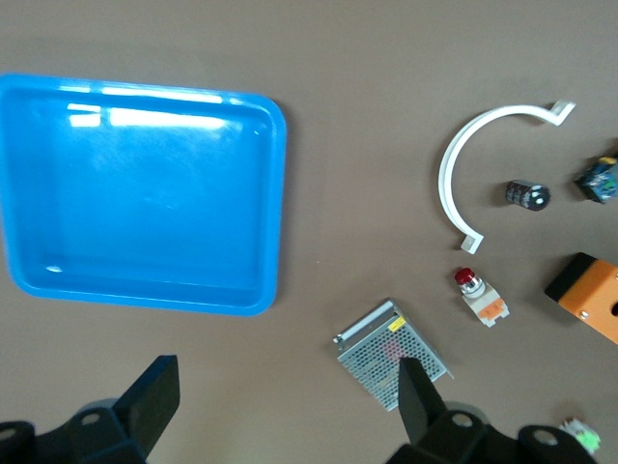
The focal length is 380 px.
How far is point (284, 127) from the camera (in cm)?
41.1
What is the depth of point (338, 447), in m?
0.57
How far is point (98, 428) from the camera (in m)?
0.10
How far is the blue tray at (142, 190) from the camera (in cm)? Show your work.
Physical size ≈ 26.3 cm
Edge pixels: (128, 304), (146, 85)
Size in the image = √((146 - 128)² + (304 - 85)²) = 220 px
Distance = focal length × physical size / size in the image = 380 × 26.3 / 220 = 45.4 cm
